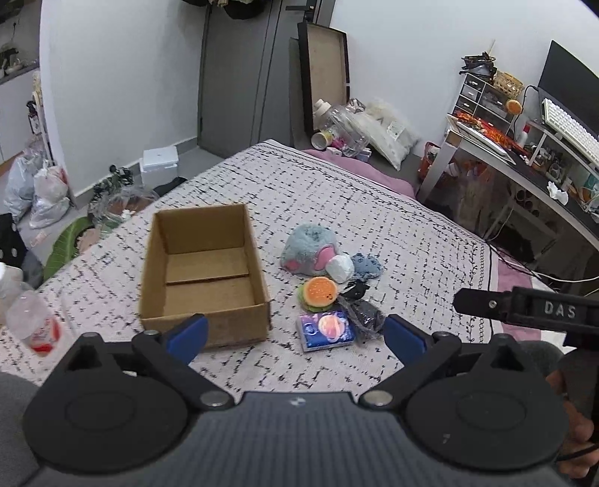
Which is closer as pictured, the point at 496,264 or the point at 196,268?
the point at 196,268

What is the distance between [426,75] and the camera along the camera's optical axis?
83.8 centimetres

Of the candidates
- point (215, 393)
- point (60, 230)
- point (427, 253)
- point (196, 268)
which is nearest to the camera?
point (215, 393)

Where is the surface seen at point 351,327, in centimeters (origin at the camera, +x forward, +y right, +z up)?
(37.2, 7.6, -10.8)

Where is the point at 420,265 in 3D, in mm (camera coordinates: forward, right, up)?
(519, 249, -31)

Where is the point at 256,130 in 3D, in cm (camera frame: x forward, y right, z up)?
(141.1, -21.8, 65.3)

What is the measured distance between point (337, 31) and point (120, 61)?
100.4cm

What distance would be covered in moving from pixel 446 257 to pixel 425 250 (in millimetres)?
54

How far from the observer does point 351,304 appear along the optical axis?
375mm

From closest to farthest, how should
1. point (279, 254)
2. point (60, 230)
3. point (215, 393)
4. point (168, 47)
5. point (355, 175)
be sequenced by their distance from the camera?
1. point (215, 393)
2. point (279, 254)
3. point (355, 175)
4. point (60, 230)
5. point (168, 47)

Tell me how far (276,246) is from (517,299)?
0.42 meters

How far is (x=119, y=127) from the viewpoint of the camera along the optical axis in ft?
3.64

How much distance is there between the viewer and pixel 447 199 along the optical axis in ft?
3.08

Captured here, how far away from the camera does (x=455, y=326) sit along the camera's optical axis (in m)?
0.42

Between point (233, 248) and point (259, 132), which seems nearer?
point (233, 248)

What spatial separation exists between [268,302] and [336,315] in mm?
123

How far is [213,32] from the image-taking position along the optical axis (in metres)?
1.15

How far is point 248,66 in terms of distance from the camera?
1.20 meters

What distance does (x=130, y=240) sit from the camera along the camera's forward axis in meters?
0.45

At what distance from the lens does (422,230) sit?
0.60 m

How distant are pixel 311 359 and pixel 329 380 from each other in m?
0.04

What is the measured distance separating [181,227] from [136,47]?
122.4 centimetres

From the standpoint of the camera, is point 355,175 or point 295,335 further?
point 355,175
